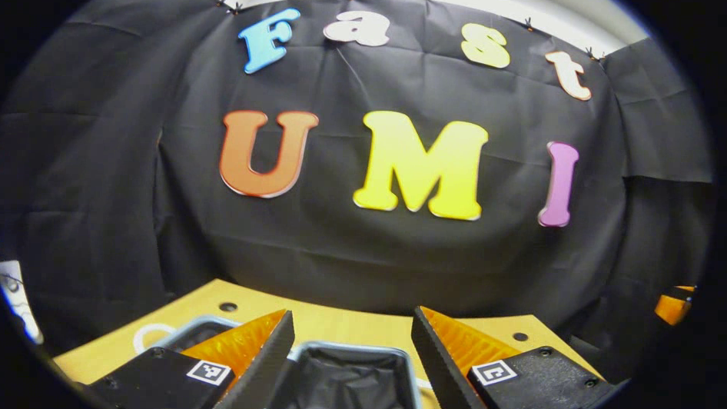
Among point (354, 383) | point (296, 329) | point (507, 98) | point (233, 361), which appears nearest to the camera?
point (233, 361)

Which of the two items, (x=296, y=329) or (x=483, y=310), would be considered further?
(x=483, y=310)

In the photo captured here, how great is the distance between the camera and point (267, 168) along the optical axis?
2.132 ft

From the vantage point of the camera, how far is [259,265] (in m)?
0.665

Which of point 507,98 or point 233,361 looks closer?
point 233,361

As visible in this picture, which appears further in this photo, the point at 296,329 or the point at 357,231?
the point at 357,231

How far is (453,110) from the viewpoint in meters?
0.593

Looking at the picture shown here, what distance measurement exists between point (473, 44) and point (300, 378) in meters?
1.072

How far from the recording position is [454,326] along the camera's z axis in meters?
0.109

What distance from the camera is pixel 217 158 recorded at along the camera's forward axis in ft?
2.159

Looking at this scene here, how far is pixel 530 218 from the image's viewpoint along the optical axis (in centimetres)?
58.6

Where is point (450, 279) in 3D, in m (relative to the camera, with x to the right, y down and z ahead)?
(0.246, 0.238, 0.626)

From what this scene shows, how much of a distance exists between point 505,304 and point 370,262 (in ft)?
1.533

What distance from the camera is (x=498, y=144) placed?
0.586 m

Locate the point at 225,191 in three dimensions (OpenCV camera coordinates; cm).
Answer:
(-42.1, -4.5, 65.9)

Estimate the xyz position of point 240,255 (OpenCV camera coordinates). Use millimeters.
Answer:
(-380, 178, 668)

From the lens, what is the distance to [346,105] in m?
0.619

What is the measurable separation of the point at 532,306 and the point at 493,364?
80.8 centimetres

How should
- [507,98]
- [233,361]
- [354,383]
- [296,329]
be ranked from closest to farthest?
[233,361] → [354,383] → [296,329] → [507,98]

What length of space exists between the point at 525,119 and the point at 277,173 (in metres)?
0.753

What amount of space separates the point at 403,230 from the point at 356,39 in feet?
2.213

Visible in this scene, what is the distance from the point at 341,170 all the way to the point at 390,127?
0.183 m

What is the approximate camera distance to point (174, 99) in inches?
23.60
